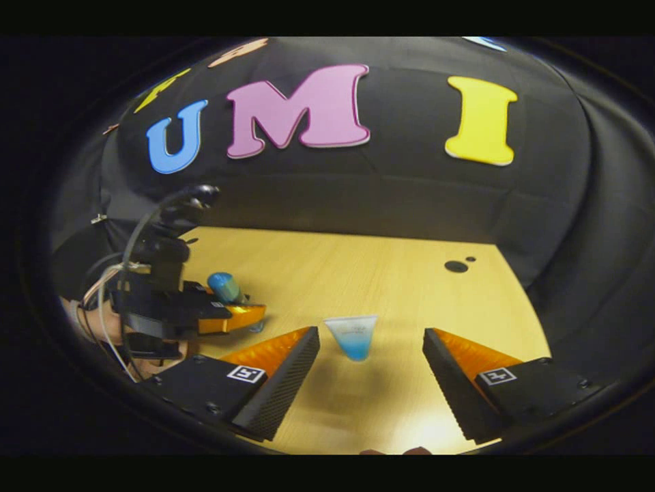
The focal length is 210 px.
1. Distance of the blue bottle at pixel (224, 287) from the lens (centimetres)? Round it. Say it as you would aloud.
Twenty-four centimetres
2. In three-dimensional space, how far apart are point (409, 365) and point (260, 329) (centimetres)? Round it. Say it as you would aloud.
Twenty-three centimetres
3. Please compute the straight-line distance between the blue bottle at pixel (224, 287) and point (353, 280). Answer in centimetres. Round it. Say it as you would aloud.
Twenty-four centimetres
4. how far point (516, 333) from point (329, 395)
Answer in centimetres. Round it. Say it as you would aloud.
Thirty-one centimetres
